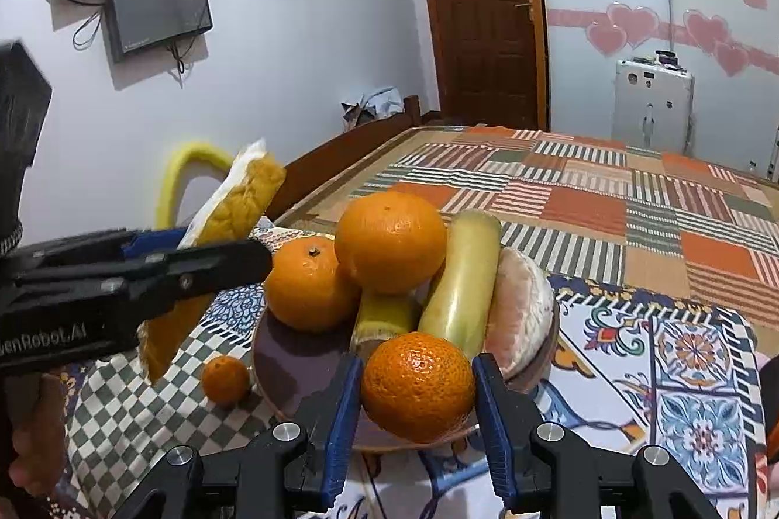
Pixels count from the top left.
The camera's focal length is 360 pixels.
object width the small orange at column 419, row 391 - 3 cm
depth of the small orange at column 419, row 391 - 10 cm
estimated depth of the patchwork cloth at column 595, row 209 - 69 cm
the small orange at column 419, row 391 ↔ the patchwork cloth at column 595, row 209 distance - 72 cm
